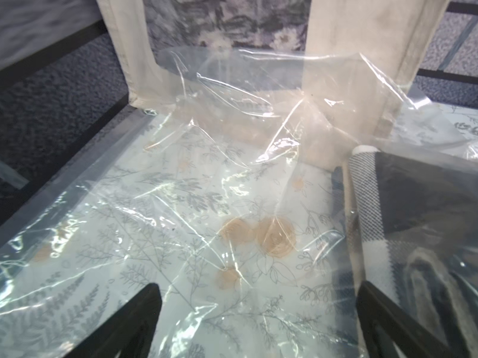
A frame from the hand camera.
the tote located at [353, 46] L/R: right
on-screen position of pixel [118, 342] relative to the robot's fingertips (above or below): below
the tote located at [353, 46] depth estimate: 6.1 inches
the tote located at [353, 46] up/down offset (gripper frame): 4.0 inches up
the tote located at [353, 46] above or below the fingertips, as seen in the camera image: above
